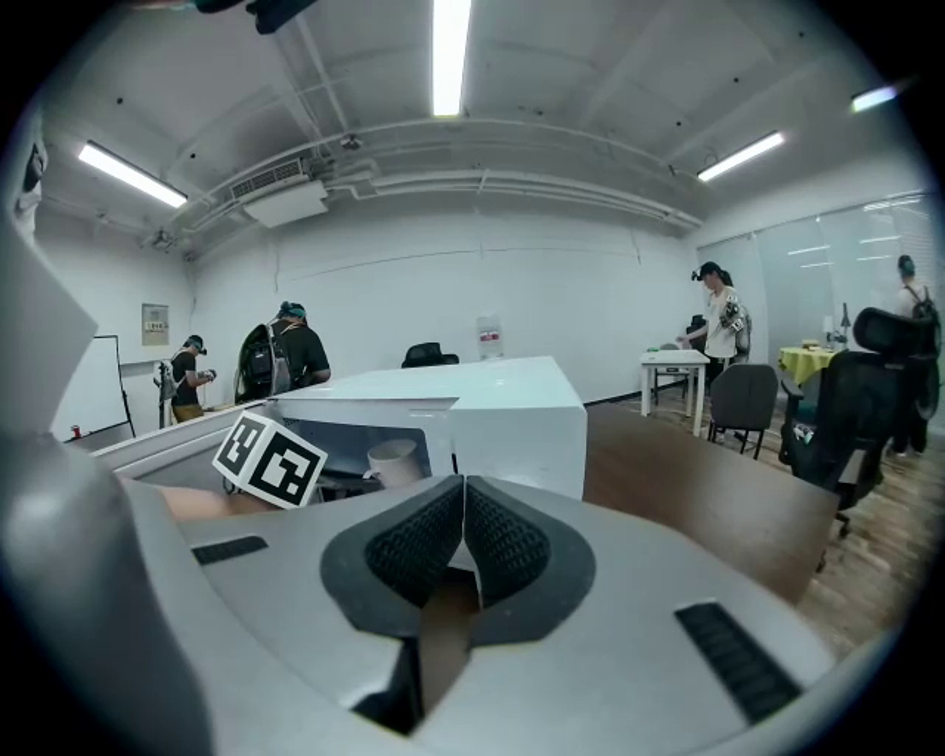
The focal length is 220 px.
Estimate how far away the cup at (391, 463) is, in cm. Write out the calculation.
True size ~ 7.0 cm
Endpoints: (371, 468), (416, 457)
Apparent size = sqrt((416 - 371)**2 + (468 - 457)**2) = 46 px
Depth = focal length * true size / apparent size = 220 * 7.0 / 46 = 33.5 cm
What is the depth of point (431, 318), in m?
2.449
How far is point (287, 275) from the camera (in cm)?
219.9
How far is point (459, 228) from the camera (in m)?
2.378
